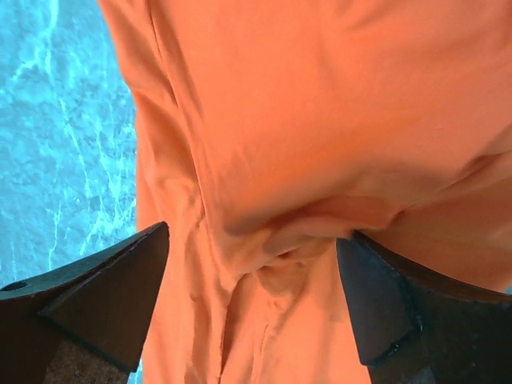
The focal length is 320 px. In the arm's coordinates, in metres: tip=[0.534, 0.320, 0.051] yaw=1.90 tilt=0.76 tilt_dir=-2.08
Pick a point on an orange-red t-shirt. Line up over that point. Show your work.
Orange-red t-shirt: at (301, 123)
Spot straight below the gripper: (253, 227)
Gap right in the image ≈ 0.018 m
Gap up in the image ≈ 0.049 m
Image right, in the arm's axes = (cos(yaw), sin(yaw)) = (cos(1.90), sin(1.90)) = (-0.323, 0.946)
Image up, in the arm's axes = (-sin(yaw), cos(yaw)) = (-0.946, -0.323)
Move = gap right × image right + gap up × image up = 0.018 × (-0.323, 0.946) + 0.049 × (-0.946, -0.323) = (-0.052, 0.001) m
New position = tip + move = (0.534, 0.320) + (-0.052, 0.001) = (0.482, 0.321) m
Distance to move = √((-0.052)² + 0.001²) = 0.052 m
Lined up already (within 0.02 m)? 0.052 ≥ 0.02, so no
